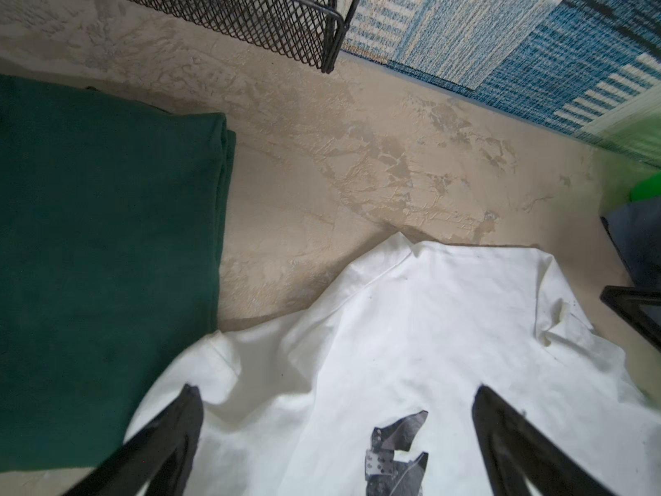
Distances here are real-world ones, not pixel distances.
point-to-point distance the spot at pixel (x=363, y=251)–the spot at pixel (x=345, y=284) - 0.043 metres
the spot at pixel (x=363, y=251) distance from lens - 0.268 metres
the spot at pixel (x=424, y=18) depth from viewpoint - 0.291 metres
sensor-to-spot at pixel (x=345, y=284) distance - 0.240 metres
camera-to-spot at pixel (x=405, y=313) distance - 0.264 metres
